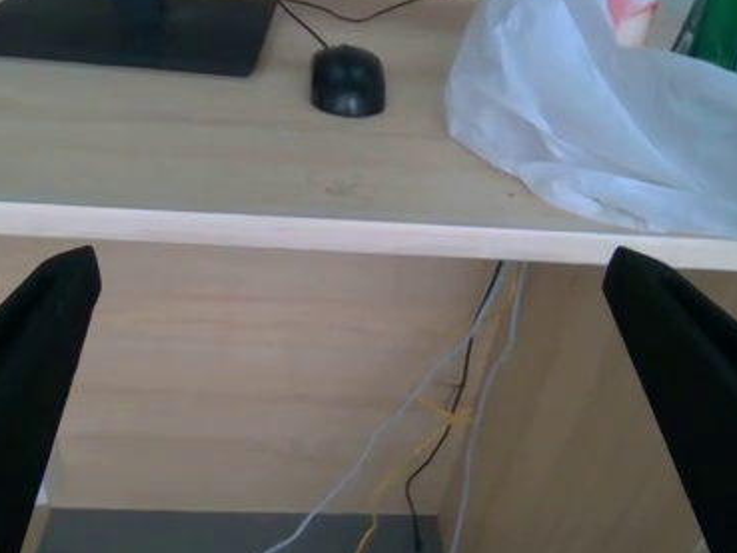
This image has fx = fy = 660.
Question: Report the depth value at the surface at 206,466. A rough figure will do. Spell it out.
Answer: One hundred fourteen centimetres

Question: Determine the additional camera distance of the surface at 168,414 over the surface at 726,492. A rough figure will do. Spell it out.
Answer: Ninety-six centimetres

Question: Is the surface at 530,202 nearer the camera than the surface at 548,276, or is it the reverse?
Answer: The surface at 530,202

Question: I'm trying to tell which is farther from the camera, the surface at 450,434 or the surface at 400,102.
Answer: The surface at 450,434

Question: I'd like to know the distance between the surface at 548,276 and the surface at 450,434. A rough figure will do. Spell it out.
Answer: Thirty-eight centimetres

